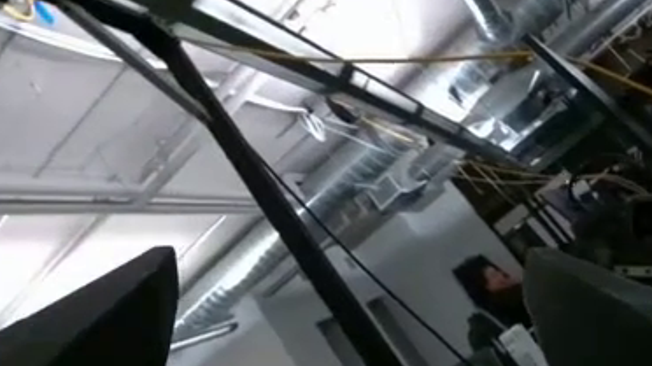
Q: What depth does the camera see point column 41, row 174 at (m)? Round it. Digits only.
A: 3.3
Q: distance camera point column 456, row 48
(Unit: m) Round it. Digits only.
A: 4.8
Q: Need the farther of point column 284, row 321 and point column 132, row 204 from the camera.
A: point column 284, row 321
